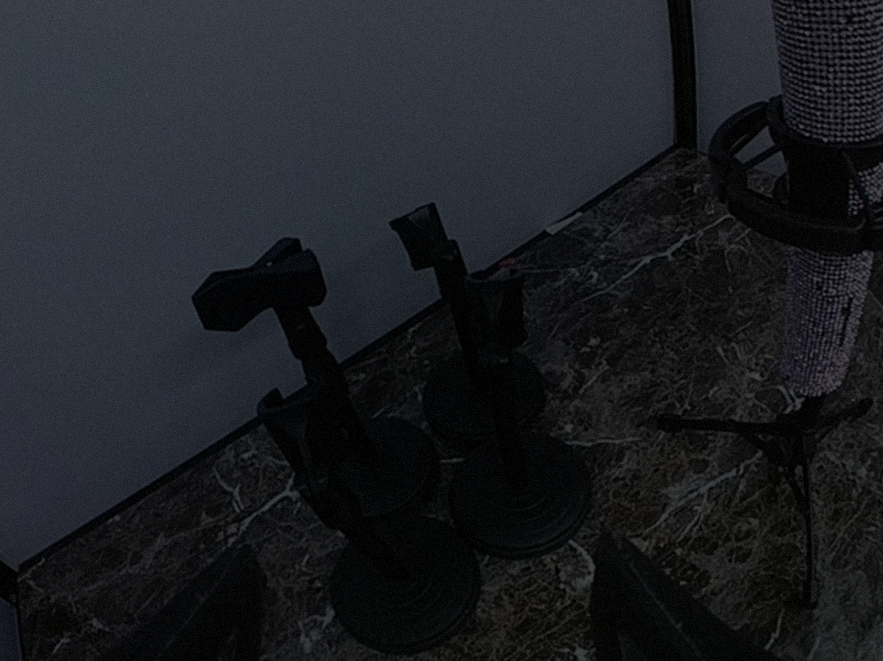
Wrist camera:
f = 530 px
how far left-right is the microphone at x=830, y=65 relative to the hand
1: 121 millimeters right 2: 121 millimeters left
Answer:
1
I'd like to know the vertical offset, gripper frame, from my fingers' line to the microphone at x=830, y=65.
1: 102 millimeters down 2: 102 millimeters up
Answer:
2
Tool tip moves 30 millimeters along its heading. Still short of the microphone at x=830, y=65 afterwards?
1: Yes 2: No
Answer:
1
